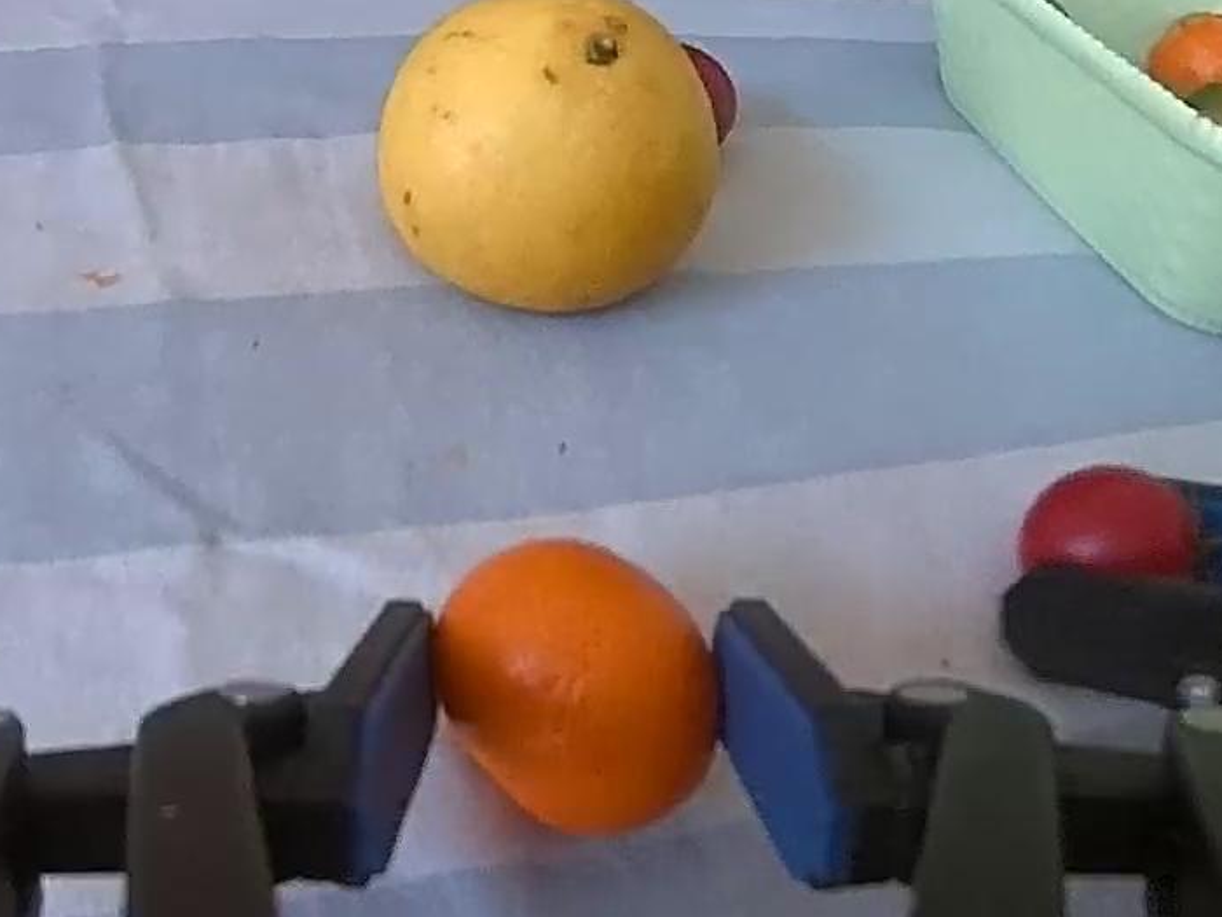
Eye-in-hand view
Operator: Find the depth of the orange @ <576, 678>. I need it in millimetres.
Robot: 141 millimetres
Operator: Calculate the distance from the green bowl @ <1070, 56> to the orange @ <576, 678>. I need it in millimetres.
Robot: 204 millimetres
Operator: Width of the orange @ <576, 678> please. I need it in millimetres.
Robot: 37 millimetres
Operator: What's the camera depth reading for the green bowl @ <1070, 56> in millimetres?
Robot: 279 millimetres
